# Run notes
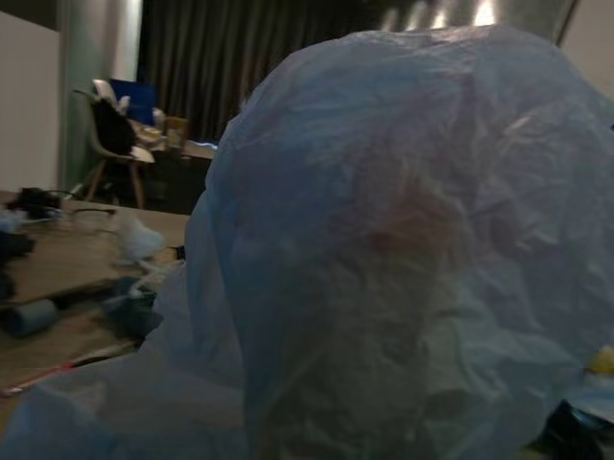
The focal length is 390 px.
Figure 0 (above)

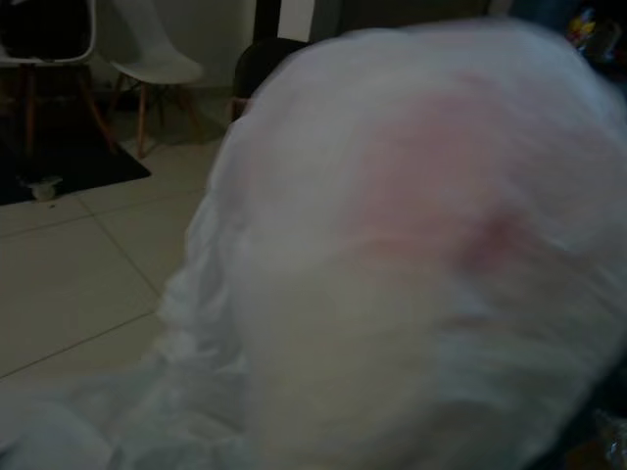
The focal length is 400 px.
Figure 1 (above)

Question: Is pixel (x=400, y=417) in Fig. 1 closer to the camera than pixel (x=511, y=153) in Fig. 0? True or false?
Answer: false

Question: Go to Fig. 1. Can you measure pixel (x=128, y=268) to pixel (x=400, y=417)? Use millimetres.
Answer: 1245 millimetres

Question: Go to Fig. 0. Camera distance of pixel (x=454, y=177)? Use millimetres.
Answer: 81 millimetres

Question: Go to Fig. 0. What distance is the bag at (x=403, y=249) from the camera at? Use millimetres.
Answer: 82 millimetres

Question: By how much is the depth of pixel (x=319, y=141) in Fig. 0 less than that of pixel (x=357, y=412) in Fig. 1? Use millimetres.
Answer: 52 millimetres

